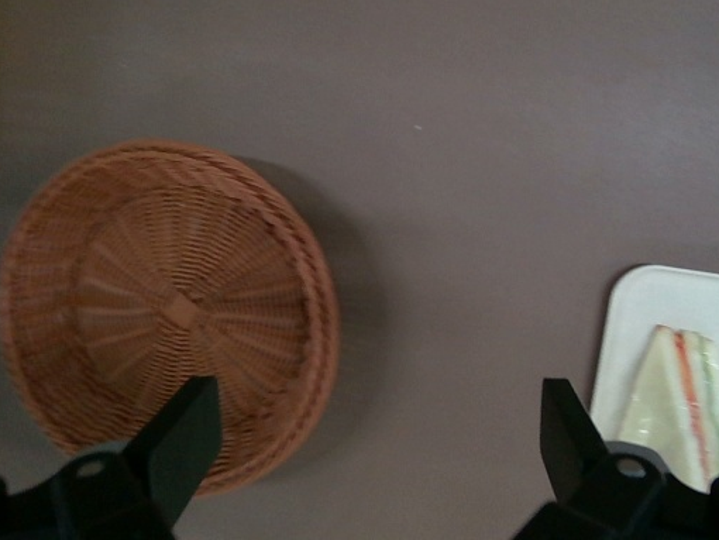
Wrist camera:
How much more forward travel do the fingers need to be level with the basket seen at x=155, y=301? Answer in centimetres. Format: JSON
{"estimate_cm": 30.4}
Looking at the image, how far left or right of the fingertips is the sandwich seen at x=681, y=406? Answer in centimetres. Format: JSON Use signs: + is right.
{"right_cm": 21.7}
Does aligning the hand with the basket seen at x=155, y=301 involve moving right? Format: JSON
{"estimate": false}
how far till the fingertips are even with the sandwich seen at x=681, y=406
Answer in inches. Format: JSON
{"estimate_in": 9.7}
